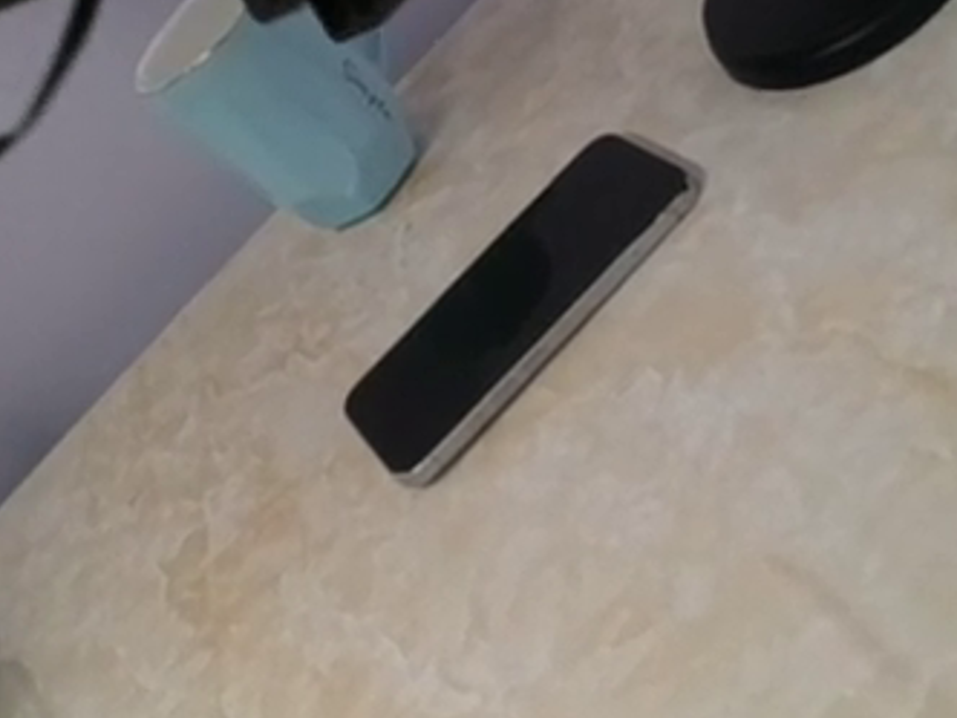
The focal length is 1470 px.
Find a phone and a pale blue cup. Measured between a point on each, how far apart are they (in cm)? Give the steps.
Phone: at (575, 246), depth ≈ 51.5 cm
Pale blue cup: at (301, 111), depth ≈ 61.2 cm
Gap across the image ≈ 12.1 cm
Depth gap = 61.2 - 51.5 = 9.7 cm
Distance = √(gap across the image² + depth gap²) = √(12.1² + 9.7²) = 15.5 cm
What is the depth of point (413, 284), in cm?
59.4
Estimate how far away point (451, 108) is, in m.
0.670
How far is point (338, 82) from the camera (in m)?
0.620
